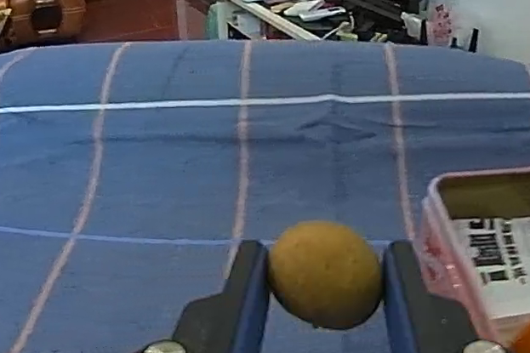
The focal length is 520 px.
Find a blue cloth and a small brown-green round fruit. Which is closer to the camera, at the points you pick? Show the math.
Blue cloth: pixel (67, 195), depth ≈ 27.5 cm
Small brown-green round fruit: pixel (322, 267), depth ≈ 10.8 cm
Depths: 10.8 < 27.5
Closer to the camera: small brown-green round fruit
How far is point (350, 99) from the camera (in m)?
0.302
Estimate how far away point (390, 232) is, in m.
0.265
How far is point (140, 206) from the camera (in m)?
0.273
